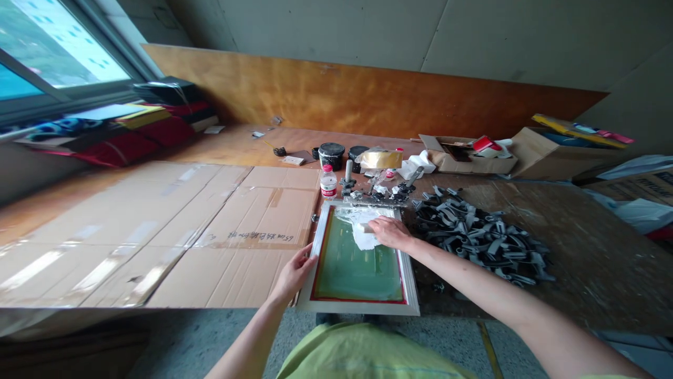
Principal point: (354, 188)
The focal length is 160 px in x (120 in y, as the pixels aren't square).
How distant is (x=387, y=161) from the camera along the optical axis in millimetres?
390

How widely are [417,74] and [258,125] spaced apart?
42.27 inches

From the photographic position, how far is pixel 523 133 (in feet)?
2.896

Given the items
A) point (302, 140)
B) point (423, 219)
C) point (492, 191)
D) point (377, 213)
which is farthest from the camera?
point (302, 140)

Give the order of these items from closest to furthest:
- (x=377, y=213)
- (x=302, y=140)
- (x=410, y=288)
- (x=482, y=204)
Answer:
1. (x=410, y=288)
2. (x=377, y=213)
3. (x=482, y=204)
4. (x=302, y=140)

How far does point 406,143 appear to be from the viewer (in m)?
1.160

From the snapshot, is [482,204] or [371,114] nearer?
[482,204]

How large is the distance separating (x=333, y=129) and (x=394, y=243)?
112.1 cm

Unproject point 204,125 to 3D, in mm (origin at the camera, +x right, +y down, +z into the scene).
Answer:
(-919, -518, 1009)

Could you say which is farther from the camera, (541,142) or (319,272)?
(541,142)

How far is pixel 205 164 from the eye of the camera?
77.8cm

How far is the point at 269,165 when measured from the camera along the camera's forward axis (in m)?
0.847

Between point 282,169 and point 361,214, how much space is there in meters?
0.533

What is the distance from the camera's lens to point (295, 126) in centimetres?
118.4

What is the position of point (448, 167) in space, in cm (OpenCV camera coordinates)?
(47.2, -14.1, 81.9)

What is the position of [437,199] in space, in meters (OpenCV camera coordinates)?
(0.377, 0.062, 0.743)

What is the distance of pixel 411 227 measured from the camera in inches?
22.74

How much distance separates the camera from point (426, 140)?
0.841 m

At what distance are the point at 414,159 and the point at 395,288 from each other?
2.579 feet

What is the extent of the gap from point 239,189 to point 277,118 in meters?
0.766

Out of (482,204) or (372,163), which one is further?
(482,204)

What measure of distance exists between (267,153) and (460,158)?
3.256 ft

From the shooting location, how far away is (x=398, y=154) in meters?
0.397
